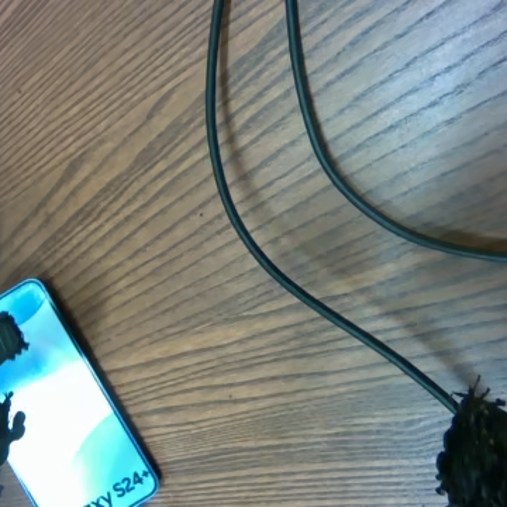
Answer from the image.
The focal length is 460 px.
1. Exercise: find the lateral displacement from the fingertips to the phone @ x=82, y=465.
left by 10.3 cm
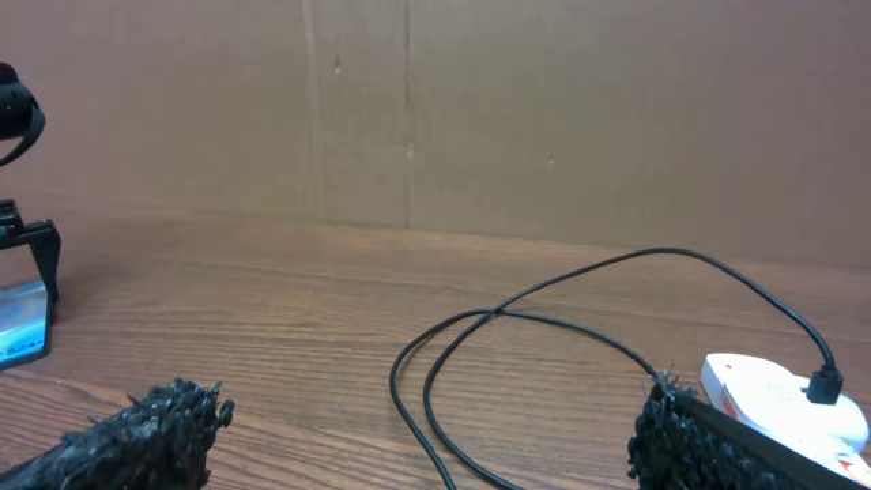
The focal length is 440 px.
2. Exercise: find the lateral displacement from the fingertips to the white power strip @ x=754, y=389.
right by 21.2 cm
